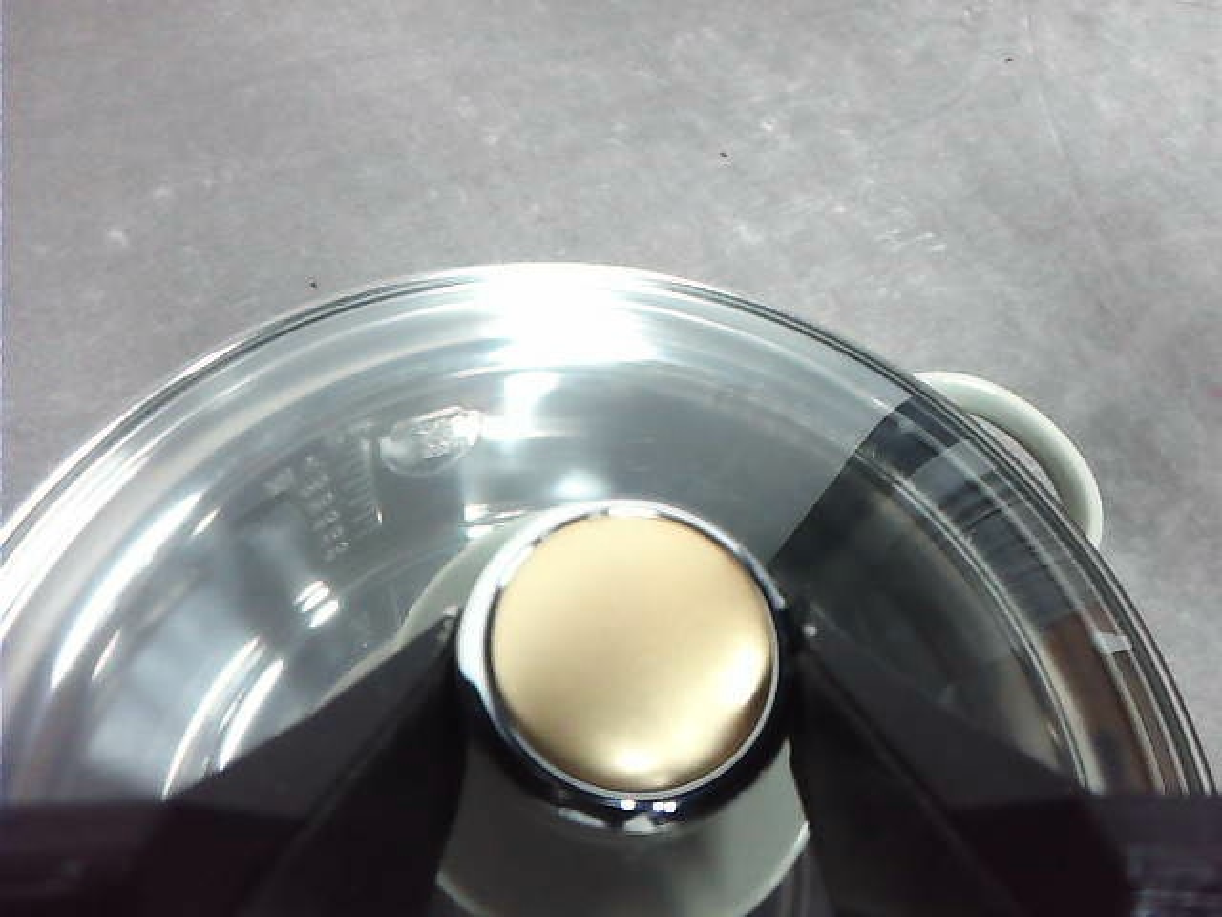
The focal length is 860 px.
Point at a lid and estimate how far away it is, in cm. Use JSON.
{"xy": [243, 539], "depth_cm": 20.2}
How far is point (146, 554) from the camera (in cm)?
18.4
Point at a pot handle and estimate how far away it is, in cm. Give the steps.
Location: (969, 392)
Opposite edges: (957, 373), (1103, 513)
Size in the image = √((1103 − 957)² + (513 − 373)²) = 202 px
True size ≈ 5.2 cm
Distance = focal length × true size ÷ size in the image = 860 × 5.2 ÷ 202 = 22.1 cm
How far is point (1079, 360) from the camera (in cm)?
42.0
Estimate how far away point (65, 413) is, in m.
0.34
